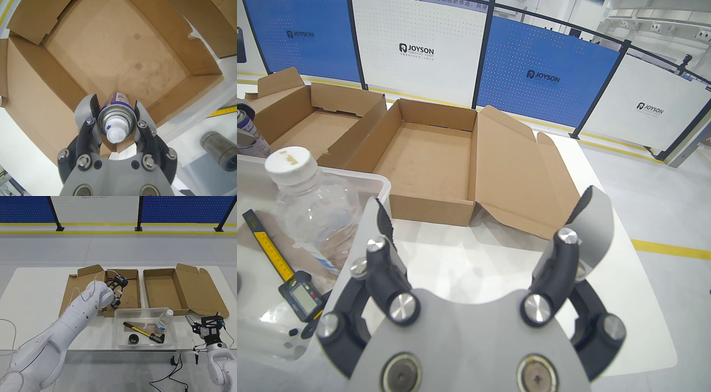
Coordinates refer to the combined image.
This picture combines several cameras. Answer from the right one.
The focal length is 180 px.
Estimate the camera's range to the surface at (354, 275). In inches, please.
2.8in
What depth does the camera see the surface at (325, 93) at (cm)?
44.5cm
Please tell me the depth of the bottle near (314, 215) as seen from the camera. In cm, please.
13.7cm
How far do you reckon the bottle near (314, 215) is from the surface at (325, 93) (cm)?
49.1cm
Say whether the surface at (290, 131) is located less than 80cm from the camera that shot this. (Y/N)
Y
